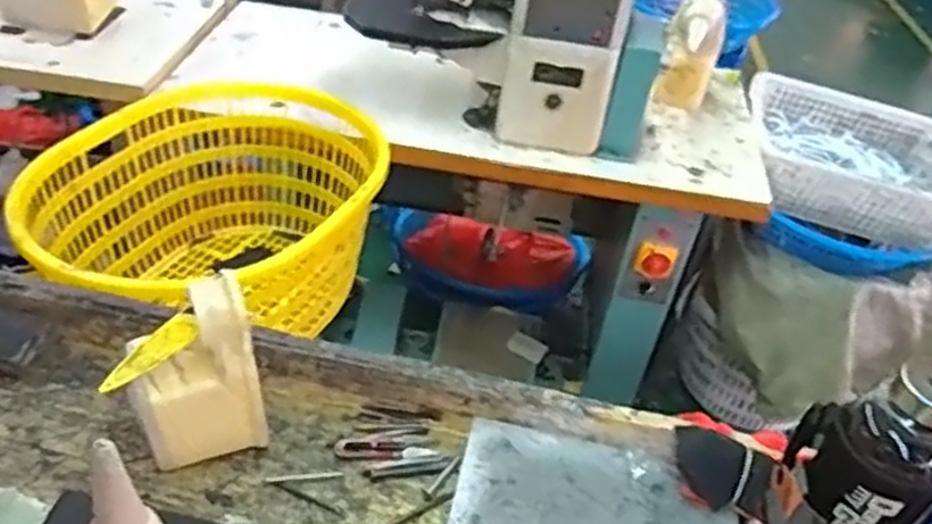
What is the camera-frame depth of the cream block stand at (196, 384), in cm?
83.3
